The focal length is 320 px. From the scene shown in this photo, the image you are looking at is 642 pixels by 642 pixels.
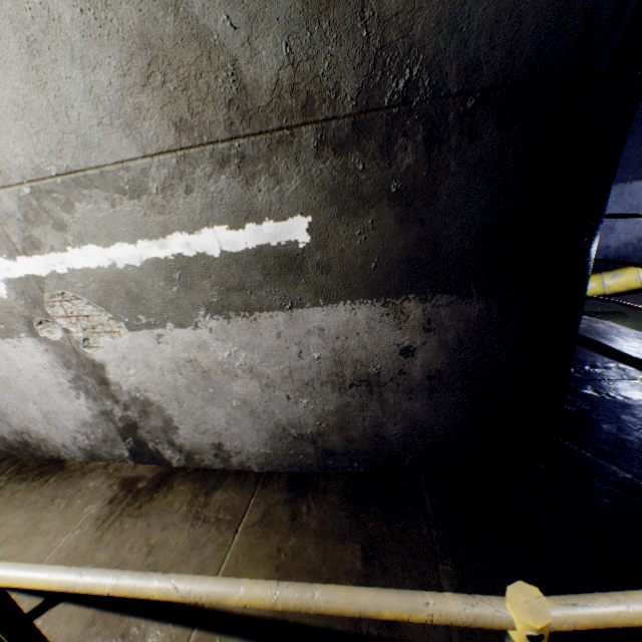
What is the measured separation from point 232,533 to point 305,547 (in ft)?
1.67

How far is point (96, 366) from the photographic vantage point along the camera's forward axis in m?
2.42

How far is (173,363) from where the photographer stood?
2248mm

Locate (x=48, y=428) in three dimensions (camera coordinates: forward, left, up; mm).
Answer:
(2877, 2441, -966)

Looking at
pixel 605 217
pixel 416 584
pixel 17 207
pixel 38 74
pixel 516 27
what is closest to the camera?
pixel 516 27

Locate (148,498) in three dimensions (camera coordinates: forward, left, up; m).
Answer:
(2.46, 1.32, -1.36)

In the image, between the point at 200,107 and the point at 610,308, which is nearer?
the point at 200,107

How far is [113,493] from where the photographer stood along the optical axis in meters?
2.56

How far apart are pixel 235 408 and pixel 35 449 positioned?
7.58ft

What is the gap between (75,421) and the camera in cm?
276

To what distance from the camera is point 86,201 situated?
1.78 m

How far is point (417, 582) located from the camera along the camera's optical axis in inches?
66.6

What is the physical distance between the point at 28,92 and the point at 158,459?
257 cm

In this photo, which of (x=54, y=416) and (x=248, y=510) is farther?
(x=54, y=416)

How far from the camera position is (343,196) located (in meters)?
1.58

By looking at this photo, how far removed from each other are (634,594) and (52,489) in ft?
12.0

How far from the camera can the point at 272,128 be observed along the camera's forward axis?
1.45 meters

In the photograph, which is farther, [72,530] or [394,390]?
[72,530]

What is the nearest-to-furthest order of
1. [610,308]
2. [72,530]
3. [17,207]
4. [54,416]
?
[17,207] → [72,530] → [54,416] → [610,308]

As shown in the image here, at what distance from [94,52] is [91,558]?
2805 mm

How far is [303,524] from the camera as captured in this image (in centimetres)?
208

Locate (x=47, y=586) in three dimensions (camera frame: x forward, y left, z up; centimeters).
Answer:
(74, 63, -61)

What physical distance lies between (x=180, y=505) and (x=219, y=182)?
2.24m
